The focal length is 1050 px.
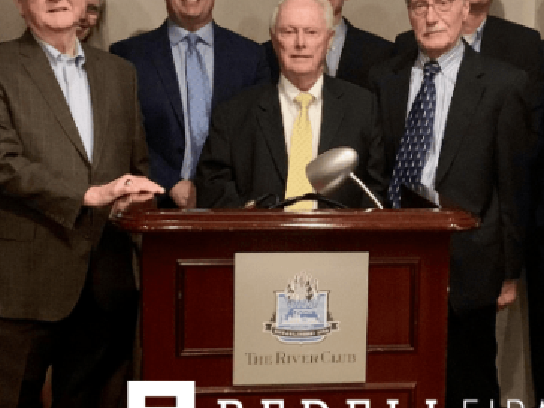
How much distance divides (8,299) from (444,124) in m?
1.45

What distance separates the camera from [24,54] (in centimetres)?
318

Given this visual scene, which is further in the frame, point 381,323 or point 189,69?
point 189,69

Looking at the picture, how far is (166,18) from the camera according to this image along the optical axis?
4.49 m

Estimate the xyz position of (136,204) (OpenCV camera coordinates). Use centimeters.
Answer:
(-33, 0, 257)

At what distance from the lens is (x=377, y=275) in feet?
7.92

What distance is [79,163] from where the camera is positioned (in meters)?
3.17

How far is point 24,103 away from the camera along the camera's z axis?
124 inches

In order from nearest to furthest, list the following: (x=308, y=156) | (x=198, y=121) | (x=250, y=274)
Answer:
(x=250, y=274), (x=308, y=156), (x=198, y=121)

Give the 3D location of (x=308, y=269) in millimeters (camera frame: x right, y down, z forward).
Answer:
(83, 148, 2367)

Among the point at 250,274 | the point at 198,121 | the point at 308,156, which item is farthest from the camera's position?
the point at 198,121

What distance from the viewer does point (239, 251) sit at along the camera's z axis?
2.38m

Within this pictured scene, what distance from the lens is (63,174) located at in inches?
124

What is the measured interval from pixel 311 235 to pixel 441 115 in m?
1.15

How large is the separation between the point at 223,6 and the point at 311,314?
124 inches

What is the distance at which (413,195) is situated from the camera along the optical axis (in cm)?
281

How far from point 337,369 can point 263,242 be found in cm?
34

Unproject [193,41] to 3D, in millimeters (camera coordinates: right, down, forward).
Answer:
(-295, -615, 3988)

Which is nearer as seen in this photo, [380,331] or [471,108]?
[380,331]

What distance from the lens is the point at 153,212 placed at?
2351 mm

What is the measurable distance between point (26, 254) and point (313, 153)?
92cm

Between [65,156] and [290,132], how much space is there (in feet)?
2.21

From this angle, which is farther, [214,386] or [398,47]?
[398,47]
